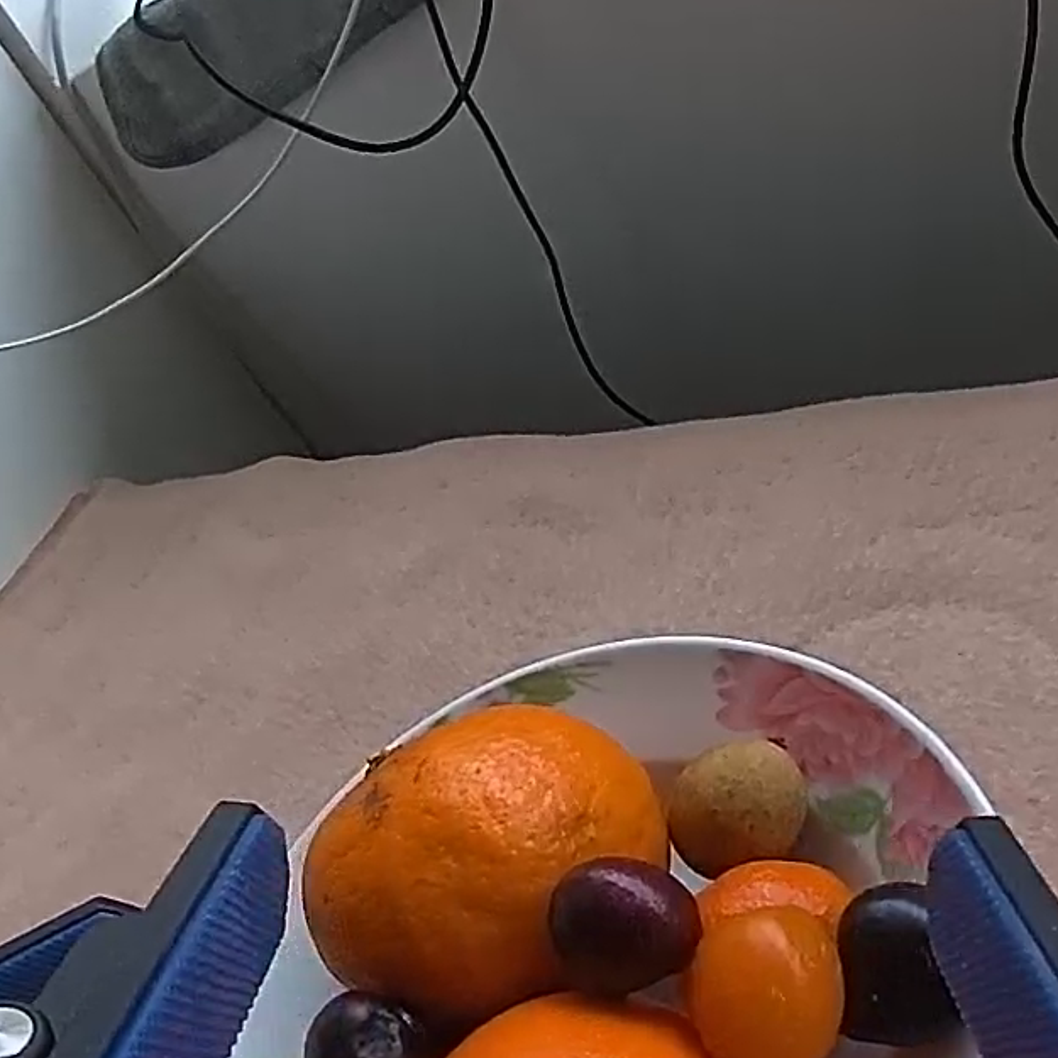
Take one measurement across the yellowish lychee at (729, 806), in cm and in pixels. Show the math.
Actual size ~ 2.7 cm
Edges: (668, 822), (806, 786)
Size in the image = sqrt((806 - 668)**2 + (822 - 786)**2) = 143 px
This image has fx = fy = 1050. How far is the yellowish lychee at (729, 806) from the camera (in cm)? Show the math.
Distance from the camera = focal length * actual size / size in the image = 1050 * 2.7 / 143 = 19.8 cm
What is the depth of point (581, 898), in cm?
15.9
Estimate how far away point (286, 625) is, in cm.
36.3
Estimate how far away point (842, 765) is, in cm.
20.2
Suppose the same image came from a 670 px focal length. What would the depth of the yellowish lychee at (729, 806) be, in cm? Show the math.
Distance from the camera = focal length * actual size / size in the image = 670 * 2.7 / 143 = 12.7 cm
